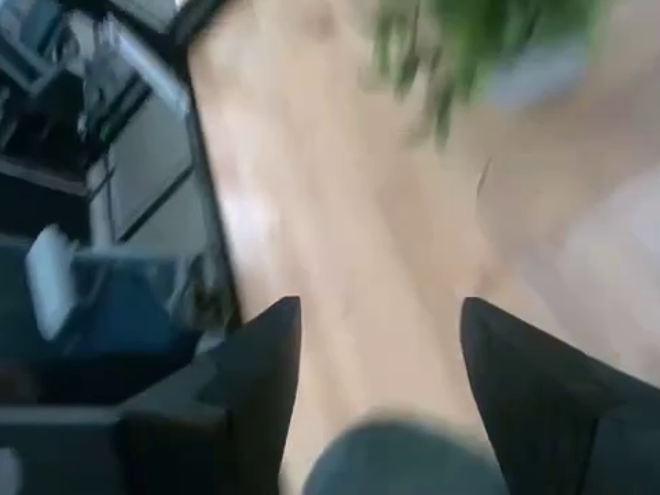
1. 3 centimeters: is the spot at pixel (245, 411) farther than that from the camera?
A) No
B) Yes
B
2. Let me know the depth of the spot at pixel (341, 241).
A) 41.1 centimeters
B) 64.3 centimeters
A
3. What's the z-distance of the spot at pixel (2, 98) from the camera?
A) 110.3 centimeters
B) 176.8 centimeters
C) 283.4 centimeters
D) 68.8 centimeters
D
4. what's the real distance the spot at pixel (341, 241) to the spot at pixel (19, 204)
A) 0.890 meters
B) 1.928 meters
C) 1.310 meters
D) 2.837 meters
D
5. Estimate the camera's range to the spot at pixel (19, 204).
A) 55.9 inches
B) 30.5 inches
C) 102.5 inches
C
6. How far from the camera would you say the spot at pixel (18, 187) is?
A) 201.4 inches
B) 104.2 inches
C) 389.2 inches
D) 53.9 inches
B
